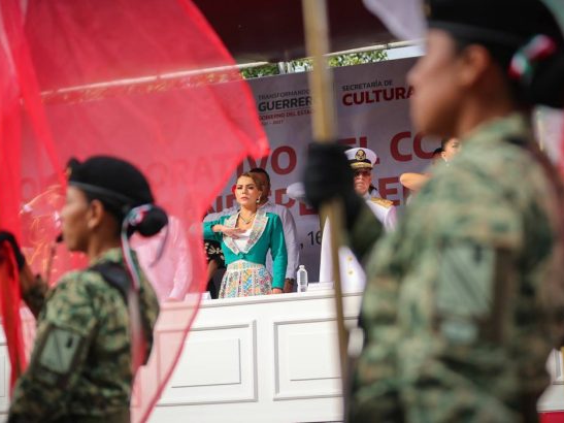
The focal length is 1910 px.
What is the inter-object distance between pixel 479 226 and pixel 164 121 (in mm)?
4425

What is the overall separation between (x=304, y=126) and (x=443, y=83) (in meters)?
15.1

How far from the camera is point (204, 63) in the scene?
8120mm

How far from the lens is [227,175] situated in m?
7.63

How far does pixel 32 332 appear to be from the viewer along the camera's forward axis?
7.01 m

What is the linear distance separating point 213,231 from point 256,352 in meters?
2.10

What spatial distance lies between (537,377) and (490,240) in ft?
1.12

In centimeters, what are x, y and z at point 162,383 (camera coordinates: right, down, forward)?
(-44, 63, 704)

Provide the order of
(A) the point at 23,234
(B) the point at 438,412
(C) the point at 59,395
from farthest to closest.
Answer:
1. (A) the point at 23,234
2. (C) the point at 59,395
3. (B) the point at 438,412

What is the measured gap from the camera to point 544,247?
358 cm

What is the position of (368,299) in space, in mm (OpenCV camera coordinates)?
(173, 176, 3826)

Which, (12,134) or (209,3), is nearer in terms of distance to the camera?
(12,134)

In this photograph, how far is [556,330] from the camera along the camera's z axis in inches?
146

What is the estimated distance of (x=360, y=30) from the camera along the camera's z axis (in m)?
17.9

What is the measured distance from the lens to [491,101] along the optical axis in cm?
397

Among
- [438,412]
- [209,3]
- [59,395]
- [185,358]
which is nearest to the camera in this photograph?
[438,412]

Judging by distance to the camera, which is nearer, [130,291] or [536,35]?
[536,35]

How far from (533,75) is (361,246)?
2.96ft

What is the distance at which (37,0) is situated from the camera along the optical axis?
8010 millimetres

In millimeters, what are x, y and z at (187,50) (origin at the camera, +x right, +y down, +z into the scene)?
(-402, -685, 8112)

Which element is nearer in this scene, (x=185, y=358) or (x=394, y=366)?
(x=394, y=366)

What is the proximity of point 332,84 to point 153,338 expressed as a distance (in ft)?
41.1

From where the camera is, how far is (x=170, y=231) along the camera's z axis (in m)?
7.33
